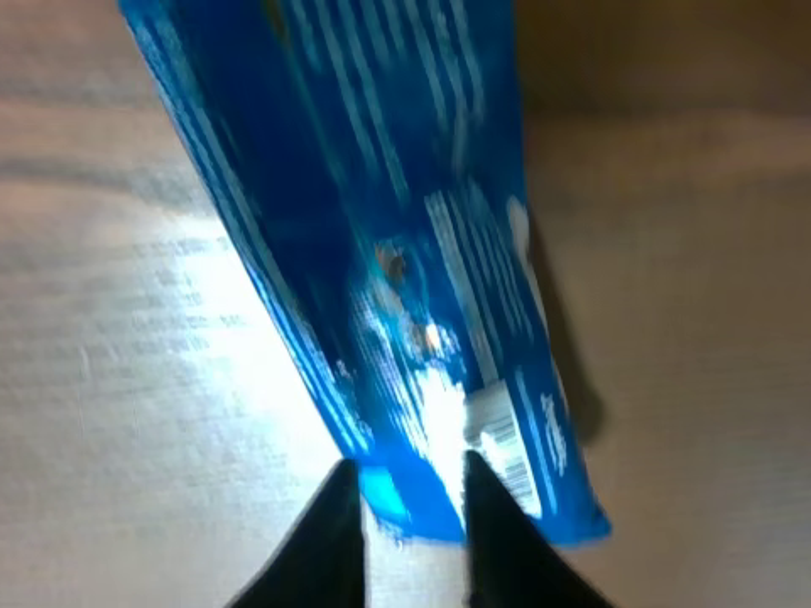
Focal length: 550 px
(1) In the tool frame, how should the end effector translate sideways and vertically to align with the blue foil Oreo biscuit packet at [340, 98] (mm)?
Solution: 8 millimetres to the left, 65 millimetres up
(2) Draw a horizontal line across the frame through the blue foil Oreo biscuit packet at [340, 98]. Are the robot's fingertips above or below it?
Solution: below
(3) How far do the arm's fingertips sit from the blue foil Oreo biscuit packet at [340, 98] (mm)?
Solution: 67 millimetres
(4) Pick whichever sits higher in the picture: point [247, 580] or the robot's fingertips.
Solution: the robot's fingertips
